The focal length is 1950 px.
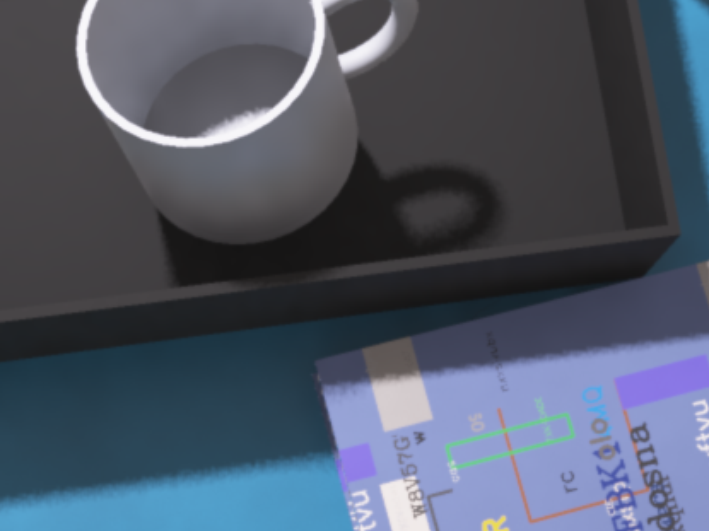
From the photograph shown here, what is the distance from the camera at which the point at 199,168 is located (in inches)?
28.12

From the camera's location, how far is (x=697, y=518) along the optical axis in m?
0.78

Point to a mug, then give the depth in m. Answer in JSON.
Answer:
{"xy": [226, 65], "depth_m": 0.807}

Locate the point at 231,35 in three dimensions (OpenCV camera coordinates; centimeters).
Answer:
(-5.0, -9.4, 80.2)

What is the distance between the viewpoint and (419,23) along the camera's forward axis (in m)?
0.85

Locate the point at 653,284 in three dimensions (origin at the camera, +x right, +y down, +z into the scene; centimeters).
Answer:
(12.3, 0.8, 79.6)

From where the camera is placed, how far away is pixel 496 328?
2.586ft

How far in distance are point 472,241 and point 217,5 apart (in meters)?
0.15

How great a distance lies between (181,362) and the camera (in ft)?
2.65

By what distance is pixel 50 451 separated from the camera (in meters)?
0.80

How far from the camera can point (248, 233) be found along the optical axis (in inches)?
30.29

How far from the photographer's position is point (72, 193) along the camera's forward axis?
2.690 feet

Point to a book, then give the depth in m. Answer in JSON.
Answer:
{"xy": [583, 465], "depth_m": 0.777}
